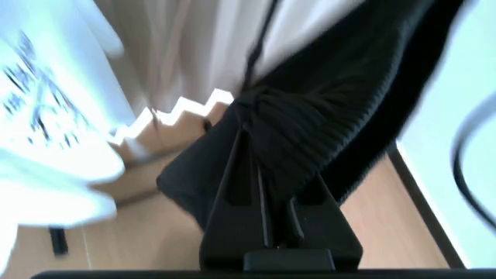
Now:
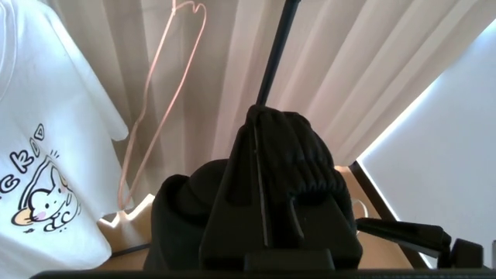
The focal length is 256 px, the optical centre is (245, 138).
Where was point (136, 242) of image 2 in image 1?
[144, 155]
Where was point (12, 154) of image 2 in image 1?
[6, 69]
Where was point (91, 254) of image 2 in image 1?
[107, 167]
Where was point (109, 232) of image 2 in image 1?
[117, 149]
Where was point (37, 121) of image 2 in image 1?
[17, 29]
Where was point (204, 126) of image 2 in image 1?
[201, 33]
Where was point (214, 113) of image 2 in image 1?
[212, 16]
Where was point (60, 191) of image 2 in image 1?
[64, 108]
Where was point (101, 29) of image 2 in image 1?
out of view
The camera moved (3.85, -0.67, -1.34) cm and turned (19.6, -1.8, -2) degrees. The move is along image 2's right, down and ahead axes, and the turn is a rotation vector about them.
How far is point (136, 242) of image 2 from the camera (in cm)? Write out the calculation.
Same point in image 1: (144, 155)
Lens distortion: small
Corrected for the turn = (144, 155) rotated by (-19.6, 1.8, 2) degrees = (143, 244)
Disparity in x = 143 − 136 = 7 px, too small to triangulate
Estimated depth ≈ 115.7 cm
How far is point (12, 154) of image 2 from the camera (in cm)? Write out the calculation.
Same point in image 1: (6, 69)
Lens distortion: small
Corrected for the turn = (6, 69) rotated by (-19.6, 1.8, 2) degrees = (30, 151)
Disparity in x = 30 − 12 = 18 px
Pixels from centre = 30 − 245 = -215 px
Depth = (focal length × move right − pixels from centre × move ahead) ÷ disparity = (256 × 3.85 − (-215) × (-1.34)) ÷ 18 = (985.6 − 288.1) ÷ 18 = 697.5 ÷ 18 = 38.8 cm
